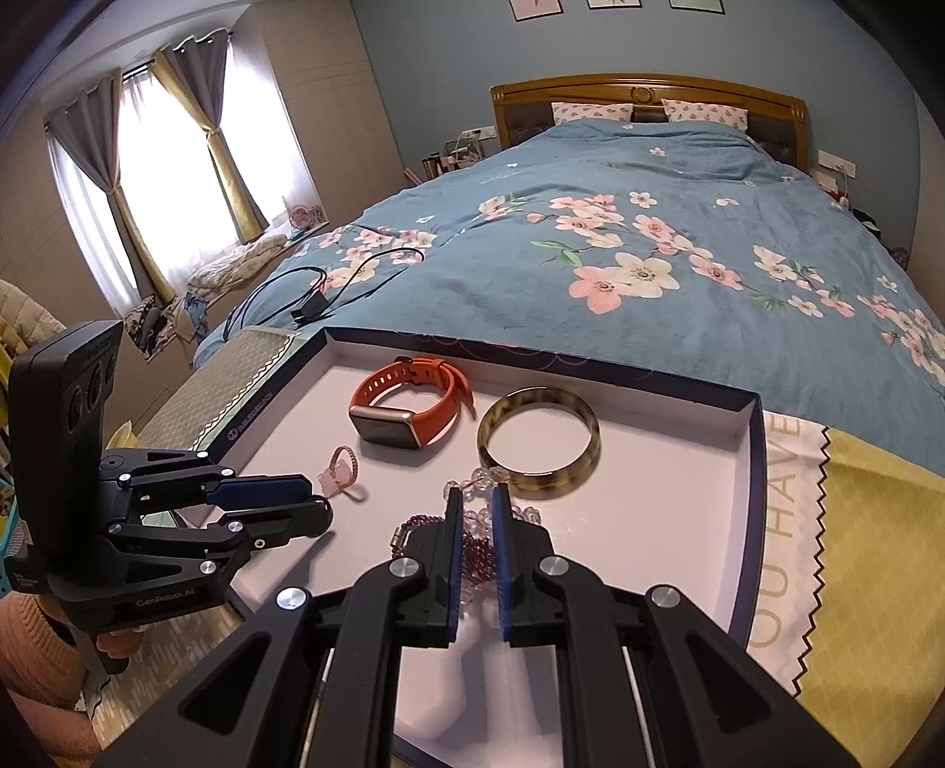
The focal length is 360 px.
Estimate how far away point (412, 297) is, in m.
0.455
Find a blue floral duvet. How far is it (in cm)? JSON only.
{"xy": [664, 246], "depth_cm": 44.4}
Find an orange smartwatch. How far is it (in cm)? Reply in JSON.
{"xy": [395, 428], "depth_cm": 18.9}
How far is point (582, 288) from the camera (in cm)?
37.8
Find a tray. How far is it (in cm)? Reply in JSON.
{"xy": [671, 505], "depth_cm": 14.3}
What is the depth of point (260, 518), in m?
0.142
